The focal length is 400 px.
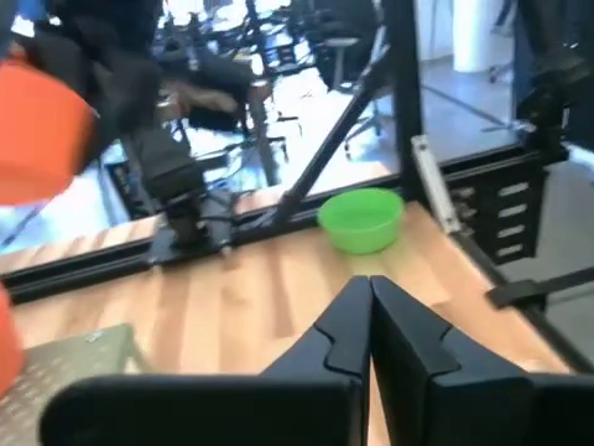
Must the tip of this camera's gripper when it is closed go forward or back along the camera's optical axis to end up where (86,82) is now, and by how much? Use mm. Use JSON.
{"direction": "forward", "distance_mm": 136}

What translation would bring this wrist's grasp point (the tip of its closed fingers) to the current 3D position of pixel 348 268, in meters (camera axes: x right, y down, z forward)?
(0.049, 0.040, 0.421)

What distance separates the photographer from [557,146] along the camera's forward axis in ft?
2.046

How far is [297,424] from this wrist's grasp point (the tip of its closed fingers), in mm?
75

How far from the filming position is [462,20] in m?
3.562

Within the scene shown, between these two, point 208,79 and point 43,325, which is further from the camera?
point 43,325

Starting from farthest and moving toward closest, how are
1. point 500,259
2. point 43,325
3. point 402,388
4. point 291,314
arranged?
point 500,259 > point 43,325 > point 291,314 > point 402,388

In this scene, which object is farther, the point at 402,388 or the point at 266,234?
the point at 266,234

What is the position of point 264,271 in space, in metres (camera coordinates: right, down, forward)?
(-0.044, 0.068, 0.564)

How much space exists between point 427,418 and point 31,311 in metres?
0.690

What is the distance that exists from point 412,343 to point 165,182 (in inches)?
21.15

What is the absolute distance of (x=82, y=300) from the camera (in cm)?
60.7

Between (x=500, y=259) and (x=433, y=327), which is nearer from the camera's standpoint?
(x=433, y=327)

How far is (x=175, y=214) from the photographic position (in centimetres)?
60.8

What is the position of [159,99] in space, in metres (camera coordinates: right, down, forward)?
(-0.092, -0.083, 0.278)

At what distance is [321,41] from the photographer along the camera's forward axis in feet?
8.651

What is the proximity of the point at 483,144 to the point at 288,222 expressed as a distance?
2504 mm

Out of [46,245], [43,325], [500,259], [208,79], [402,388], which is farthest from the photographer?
[46,245]

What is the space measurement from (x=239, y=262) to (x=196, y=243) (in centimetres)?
7.9

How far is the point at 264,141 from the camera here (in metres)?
2.146

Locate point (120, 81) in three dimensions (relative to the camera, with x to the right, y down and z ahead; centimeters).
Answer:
(-10.5, -8.5, 25.1)

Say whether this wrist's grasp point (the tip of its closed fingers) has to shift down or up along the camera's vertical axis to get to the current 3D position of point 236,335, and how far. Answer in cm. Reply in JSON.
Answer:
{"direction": "down", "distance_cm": 10.9}

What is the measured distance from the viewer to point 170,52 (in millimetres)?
282

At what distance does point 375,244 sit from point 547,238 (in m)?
1.579

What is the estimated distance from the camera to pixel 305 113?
376.5 cm

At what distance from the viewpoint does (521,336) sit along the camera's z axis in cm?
37.2

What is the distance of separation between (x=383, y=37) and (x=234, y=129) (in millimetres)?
307
